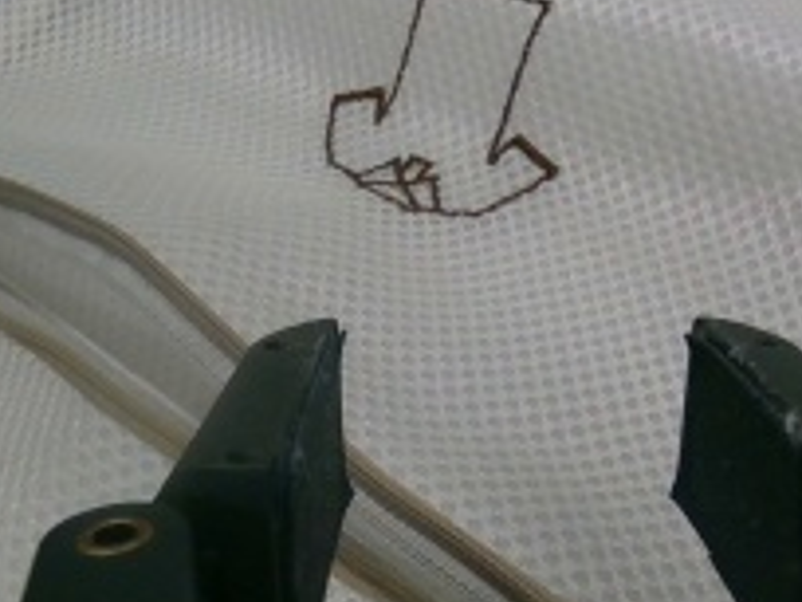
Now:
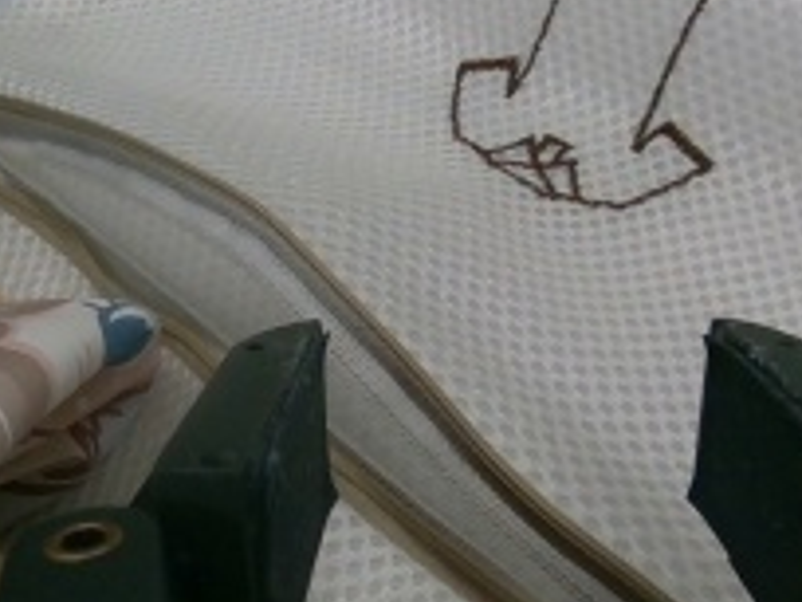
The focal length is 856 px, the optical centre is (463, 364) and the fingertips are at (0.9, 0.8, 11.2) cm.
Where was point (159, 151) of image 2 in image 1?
[55, 198]
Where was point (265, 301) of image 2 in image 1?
[145, 326]
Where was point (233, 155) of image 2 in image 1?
[124, 195]
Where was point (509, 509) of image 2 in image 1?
[388, 514]
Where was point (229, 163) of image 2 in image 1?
[120, 203]
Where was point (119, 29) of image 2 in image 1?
[22, 88]
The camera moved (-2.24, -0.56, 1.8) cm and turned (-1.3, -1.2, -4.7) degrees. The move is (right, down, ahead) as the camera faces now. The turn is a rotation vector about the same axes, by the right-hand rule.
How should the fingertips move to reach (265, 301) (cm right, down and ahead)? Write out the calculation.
In image 1: (145, 326)
Lens distortion: small
Corrected for the turn = (145, 326) rotated by (1.3, 1.2, 4.7) degrees = (170, 282)
Disparity in x = 170 − 265 = -95 px
Pixels from centre = 170 − 463 = -293 px
Depth = (focal length × move right − pixels from centre × move ahead) / disparity = (856 × (-2.24) − (-293) × 1.8) / (-95) = (-1917.44 − (-527.4)) / (-95) = -1390.04 / (-95) = 14.6 cm
Right of the camera = (x − centre x) × depth / focal length = (265 − 463) × 14.6 / 856 = -3.4 cm
Down from the camera = (y − centre y) × depth / focal length = (301 − 364) × 14.6 / 856 = -1.1 cm
From the fingertips = (right, down, depth) − fingertips = (-3.4, -1.1, 14.6) − (0.9, 0.8, 11.2) = (-4.3, -1.9, 3.4) cm
Between the fingers? no
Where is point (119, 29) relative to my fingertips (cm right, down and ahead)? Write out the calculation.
In image 1: (22, 88)
Lens distortion: small
Corrected for the turn = (22, 88) rotated by (1.3, 1.2, 4.7) degrees = (66, 35)
Disparity in x = 66 − 119 = -53 px
Pixels from centre = 66 − 463 = -397 px
Depth = (focal length × move right − pixels from centre × move ahead) / disparity = (856 × (-2.24) − (-397) × 1.8) / (-53) = (-1917.44 − (-714.6)) / (-53) = -1202.84 / (-53) = 22.7 cm
Right of the camera = (x − centre x) × depth / focal length = (119 − 463) × 22.7 / 856 = -9.1 cm
Down from the camera = (y − centre y) × depth / focal length = (29 − 364) × 22.7 / 856 = -8.9 cm
From the fingertips = (right, down, depth) − fingertips = (-9.1, -8.9, 22.7) − (0.9, 0.8, 11.2) = (-10.0, -9.7, 11.5) cm
Between the fingers? no
